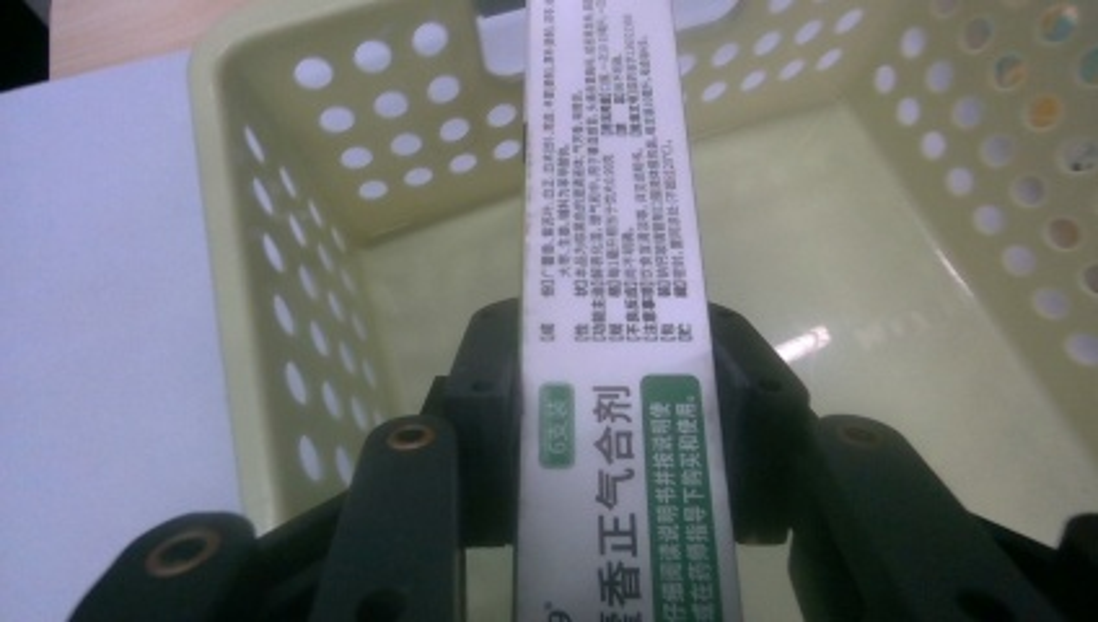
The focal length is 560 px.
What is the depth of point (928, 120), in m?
0.186
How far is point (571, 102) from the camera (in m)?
0.101
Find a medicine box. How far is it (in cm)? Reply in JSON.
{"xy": [615, 260], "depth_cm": 8.9}
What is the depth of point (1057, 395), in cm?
17.0
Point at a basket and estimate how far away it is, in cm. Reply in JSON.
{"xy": [296, 247], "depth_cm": 14.0}
